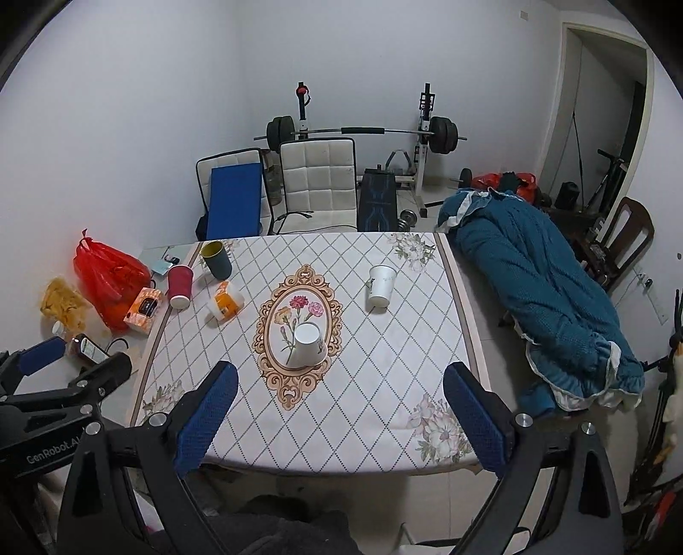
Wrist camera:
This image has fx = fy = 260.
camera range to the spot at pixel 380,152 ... 219.8 centimeters
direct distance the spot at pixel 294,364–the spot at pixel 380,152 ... 221.7 centimeters
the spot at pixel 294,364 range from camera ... 60.6 centimeters
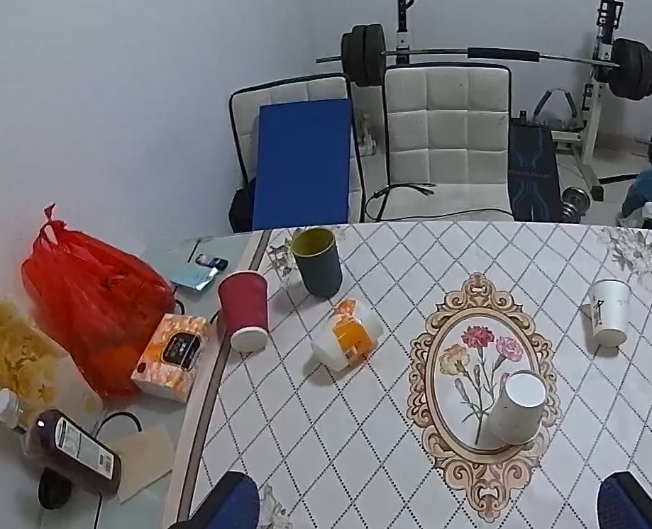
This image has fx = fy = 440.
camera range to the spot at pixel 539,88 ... 220.4 centimeters
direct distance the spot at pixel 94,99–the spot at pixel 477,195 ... 120.7 centimeters
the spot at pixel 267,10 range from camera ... 163.2 centimeters
